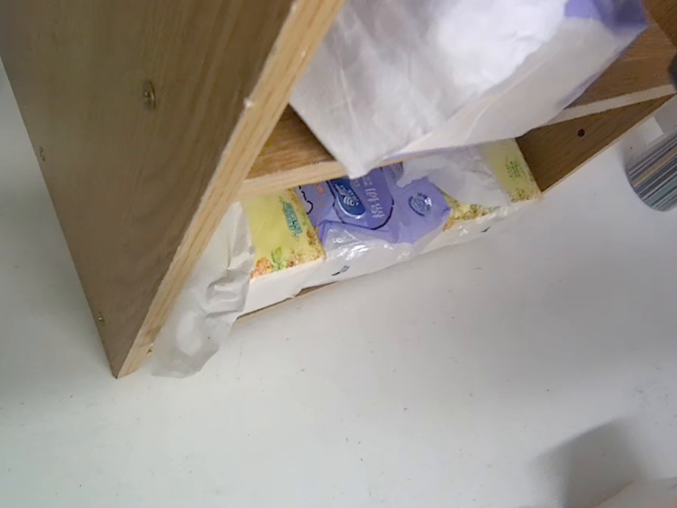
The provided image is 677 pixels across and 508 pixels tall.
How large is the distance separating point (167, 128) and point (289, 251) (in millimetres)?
126

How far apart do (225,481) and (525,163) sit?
28.1 centimetres

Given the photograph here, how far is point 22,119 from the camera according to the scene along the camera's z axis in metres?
0.30

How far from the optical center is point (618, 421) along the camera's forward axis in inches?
17.25

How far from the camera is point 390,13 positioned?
0.14 m

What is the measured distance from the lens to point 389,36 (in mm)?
143

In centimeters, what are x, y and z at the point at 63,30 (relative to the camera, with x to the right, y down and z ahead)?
(-10.6, -8.0, 19.6)

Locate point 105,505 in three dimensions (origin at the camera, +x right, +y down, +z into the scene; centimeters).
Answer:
(-11.2, 11.2, 24.3)

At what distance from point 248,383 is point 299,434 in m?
0.04

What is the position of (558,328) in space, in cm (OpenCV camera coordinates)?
(17.4, 5.6, 44.9)

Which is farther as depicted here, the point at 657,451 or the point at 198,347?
the point at 657,451

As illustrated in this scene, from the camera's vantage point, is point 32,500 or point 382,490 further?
point 382,490

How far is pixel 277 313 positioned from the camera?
33.0 cm

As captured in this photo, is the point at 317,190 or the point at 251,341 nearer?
the point at 317,190

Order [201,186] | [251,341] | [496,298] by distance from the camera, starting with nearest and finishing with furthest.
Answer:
1. [201,186]
2. [251,341]
3. [496,298]

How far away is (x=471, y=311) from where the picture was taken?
0.41 meters

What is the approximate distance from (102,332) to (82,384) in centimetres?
2.6

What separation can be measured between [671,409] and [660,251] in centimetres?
16.6

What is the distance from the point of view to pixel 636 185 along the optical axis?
0.60 metres

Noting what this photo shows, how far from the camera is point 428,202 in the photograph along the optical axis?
32.4 cm

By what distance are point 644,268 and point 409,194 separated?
0.34 m

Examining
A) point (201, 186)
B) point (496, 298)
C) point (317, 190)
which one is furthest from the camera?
point (496, 298)

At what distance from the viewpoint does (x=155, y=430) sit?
0.27m
